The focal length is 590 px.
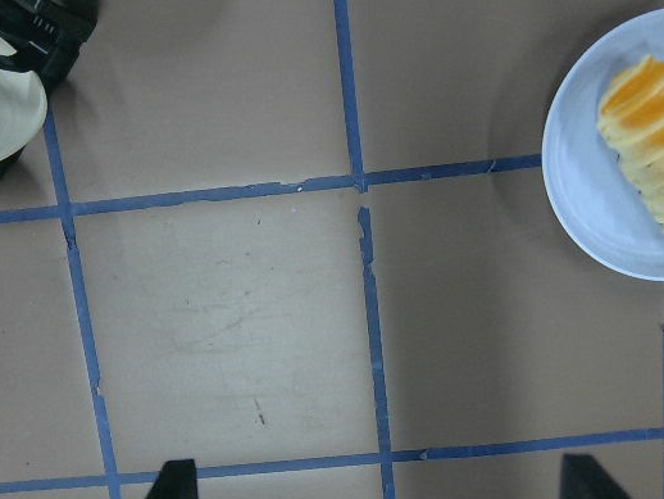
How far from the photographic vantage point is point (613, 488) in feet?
0.413

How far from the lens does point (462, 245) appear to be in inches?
19.04

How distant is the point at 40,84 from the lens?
0.444 metres

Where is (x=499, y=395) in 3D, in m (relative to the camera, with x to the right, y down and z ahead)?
(0.142, 0.124, 0.504)

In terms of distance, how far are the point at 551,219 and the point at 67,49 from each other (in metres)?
0.400

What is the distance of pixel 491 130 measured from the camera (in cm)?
46.7

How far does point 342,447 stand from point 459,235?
0.686ft

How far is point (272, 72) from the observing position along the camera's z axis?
1.524ft

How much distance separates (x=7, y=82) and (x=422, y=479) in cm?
46.4

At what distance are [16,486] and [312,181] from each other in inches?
15.14

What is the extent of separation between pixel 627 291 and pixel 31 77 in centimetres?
49.6

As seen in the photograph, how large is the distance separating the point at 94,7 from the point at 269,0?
0.137 metres

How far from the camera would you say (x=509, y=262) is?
0.485 m

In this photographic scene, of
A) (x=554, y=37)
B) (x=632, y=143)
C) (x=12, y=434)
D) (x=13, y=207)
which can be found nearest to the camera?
(x=632, y=143)

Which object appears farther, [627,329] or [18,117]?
[627,329]

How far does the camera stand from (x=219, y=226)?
486 mm

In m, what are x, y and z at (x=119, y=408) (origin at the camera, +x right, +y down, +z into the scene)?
(-0.185, 0.139, 0.516)

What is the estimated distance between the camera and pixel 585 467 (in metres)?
0.135

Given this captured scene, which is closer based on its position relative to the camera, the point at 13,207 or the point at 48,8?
the point at 48,8

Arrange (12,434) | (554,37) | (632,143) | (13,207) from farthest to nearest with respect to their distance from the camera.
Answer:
(12,434) → (13,207) → (554,37) → (632,143)

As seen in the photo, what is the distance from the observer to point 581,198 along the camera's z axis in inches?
18.42

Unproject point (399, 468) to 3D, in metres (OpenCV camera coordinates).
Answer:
(0.059, 0.192, 0.518)

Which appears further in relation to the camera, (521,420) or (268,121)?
(521,420)
